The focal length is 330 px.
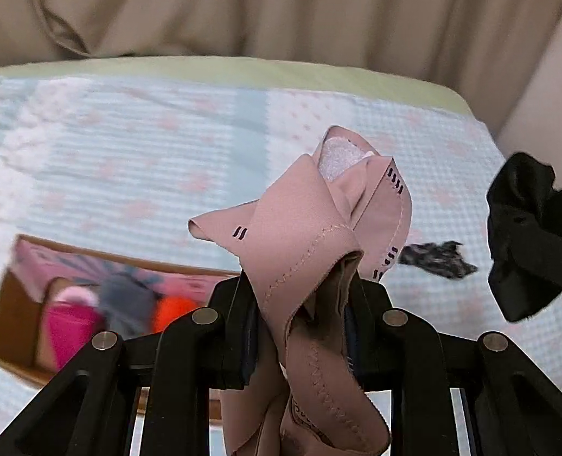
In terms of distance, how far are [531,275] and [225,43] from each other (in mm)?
848

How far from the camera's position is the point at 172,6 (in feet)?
2.056

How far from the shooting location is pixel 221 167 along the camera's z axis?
22.22 inches

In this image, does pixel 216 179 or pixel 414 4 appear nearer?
pixel 216 179

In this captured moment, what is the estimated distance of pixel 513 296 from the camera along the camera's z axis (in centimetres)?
13.1

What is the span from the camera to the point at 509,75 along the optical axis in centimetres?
68.2

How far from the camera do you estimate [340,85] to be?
2.397 feet

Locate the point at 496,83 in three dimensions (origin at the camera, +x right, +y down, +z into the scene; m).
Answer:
(0.597, -0.377, 0.720)

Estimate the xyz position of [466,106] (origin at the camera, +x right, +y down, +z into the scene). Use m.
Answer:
(0.510, -0.318, 0.769)

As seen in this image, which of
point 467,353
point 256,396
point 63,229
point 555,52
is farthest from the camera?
point 555,52

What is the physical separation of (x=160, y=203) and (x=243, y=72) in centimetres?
39.5

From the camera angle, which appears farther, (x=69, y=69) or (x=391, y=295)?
(x=69, y=69)

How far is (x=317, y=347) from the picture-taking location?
0.088 metres

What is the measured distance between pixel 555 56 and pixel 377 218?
0.872 m

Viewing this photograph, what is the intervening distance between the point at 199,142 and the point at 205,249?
0.216 metres

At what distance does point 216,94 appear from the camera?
65.9cm

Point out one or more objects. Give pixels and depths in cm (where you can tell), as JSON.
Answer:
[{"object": "pink cloth", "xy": [317, 273], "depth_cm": 8.9}, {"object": "bed", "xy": [138, 142], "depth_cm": 57.5}, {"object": "open box", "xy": [24, 305]}]

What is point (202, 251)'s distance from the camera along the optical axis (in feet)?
1.588
